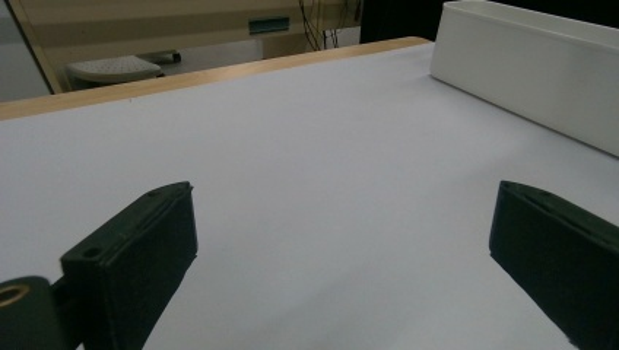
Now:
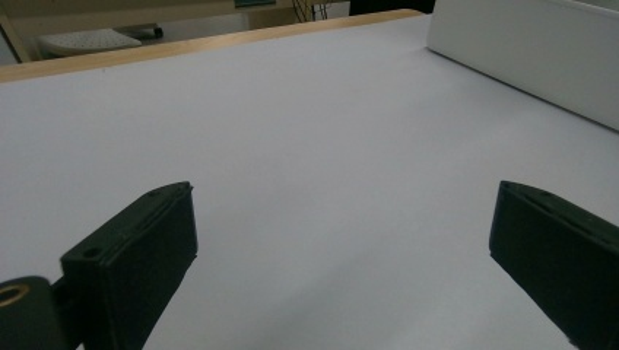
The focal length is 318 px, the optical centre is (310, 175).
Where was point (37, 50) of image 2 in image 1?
[65, 76]
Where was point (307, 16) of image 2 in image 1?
[318, 41]
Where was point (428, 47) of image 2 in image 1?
[431, 74]
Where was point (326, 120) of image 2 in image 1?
[333, 146]
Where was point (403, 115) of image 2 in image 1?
[406, 141]
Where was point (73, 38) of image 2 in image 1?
[98, 64]
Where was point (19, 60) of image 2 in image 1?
[51, 90]
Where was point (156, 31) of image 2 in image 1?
[175, 56]
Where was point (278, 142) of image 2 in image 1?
[287, 167]
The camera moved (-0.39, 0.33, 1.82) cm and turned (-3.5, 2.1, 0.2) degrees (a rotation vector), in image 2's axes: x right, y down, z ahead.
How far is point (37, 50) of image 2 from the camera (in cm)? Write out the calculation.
In image 1: (65, 76)
Lens distortion: small
With the camera's turn undone = (65, 76) rotated by (3.5, -2.1, -0.2) degrees = (40, 52)
Parallax in x = 40 − 37 = 3 px, too small to triangulate
Estimated depth ≈ 113.7 cm
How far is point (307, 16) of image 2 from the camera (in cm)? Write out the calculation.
In image 1: (318, 41)
Lens distortion: small
With the camera's turn undone = (318, 41) rotated by (3.5, -2.1, -0.2) degrees = (306, 18)
Parallax in y = 18 − 16 = 2 px, too small to triangulate
Estimated depth ≈ 161.8 cm
